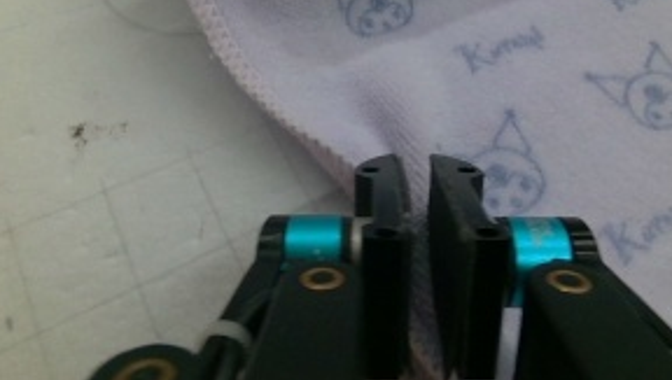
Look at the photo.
(1) the depth at the printed towel at x=614, y=45 (millimeters)? Answer in JSON.
Solution: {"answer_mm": 139}
(2) Estimate the distance from the camera to the surface at x=453, y=220. Measure in millimeters. Answer in JSON.
Solution: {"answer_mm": 80}
(3) What's the distance to the surface at x=239, y=229 from the camera position (millimeters)? Answer in JSON.
Solution: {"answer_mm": 112}
